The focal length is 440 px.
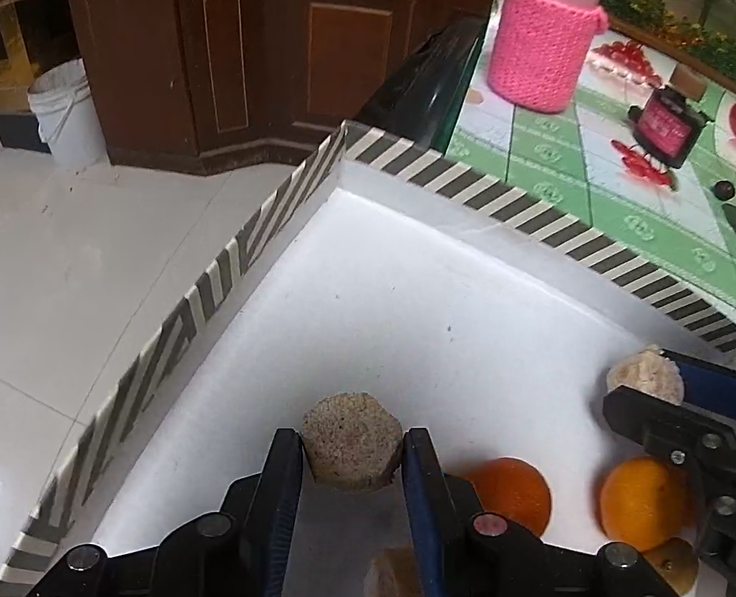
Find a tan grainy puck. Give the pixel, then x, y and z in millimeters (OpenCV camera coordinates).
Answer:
[351, 450], at (-4, 40, 110)

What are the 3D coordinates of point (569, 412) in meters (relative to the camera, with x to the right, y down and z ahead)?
(0.078, 0.043, 0.154)

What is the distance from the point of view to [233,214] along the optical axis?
4.168 ft

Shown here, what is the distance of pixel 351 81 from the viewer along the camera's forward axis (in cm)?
118.5

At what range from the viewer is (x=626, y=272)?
16.9cm

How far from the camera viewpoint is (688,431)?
109mm

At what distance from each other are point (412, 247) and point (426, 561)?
134 millimetres

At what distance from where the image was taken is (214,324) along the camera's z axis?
136 millimetres

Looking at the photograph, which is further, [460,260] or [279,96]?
[279,96]

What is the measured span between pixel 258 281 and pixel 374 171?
0.231 feet

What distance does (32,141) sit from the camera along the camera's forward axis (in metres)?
1.403

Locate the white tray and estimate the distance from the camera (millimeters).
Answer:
(444,302), 174 millimeters

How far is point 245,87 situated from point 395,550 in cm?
139.4

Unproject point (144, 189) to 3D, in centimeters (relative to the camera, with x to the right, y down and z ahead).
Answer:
(-74.0, -37.5, 131.5)

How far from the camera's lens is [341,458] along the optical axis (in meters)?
0.109

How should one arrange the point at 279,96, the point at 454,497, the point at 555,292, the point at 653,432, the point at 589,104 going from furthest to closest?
the point at 279,96, the point at 589,104, the point at 555,292, the point at 653,432, the point at 454,497

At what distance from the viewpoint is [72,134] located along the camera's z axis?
1.269 meters

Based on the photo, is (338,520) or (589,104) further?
(589,104)

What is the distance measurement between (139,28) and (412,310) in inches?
50.68
